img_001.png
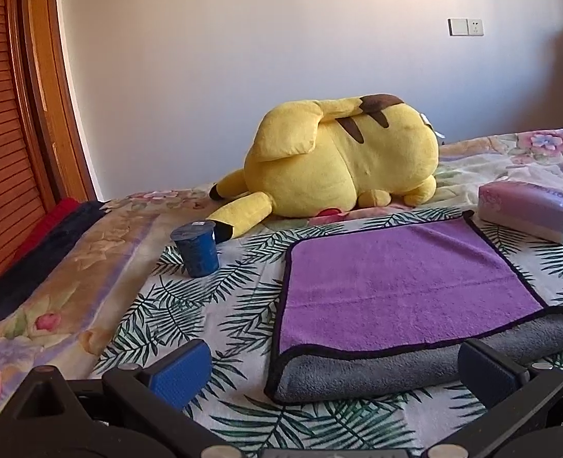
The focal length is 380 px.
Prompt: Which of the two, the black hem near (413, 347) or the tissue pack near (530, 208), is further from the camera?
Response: tissue pack

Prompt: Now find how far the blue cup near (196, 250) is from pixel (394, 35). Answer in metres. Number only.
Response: 1.408

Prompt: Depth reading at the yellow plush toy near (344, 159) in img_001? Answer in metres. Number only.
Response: 0.687

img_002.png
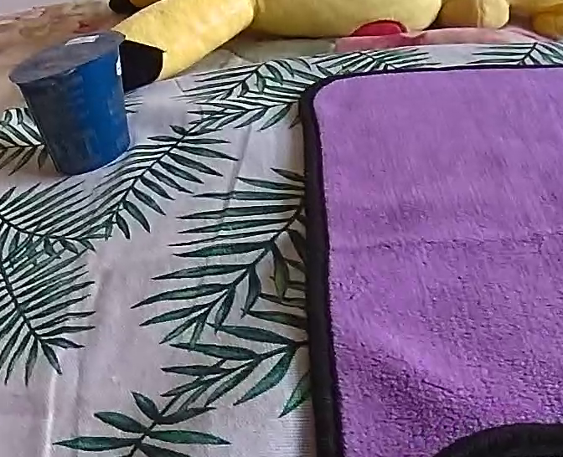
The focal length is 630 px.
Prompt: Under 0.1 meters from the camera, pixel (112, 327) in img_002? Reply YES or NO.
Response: NO

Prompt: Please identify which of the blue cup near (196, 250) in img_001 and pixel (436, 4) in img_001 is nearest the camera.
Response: blue cup near (196, 250) in img_001

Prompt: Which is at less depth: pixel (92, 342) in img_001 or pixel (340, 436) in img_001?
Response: pixel (340, 436) in img_001

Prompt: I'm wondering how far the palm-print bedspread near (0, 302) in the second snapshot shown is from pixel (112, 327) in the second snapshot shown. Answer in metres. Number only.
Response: 0.067

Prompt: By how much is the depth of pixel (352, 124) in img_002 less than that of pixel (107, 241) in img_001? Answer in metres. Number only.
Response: 0.376

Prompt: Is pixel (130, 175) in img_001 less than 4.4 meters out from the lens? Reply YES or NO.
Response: YES

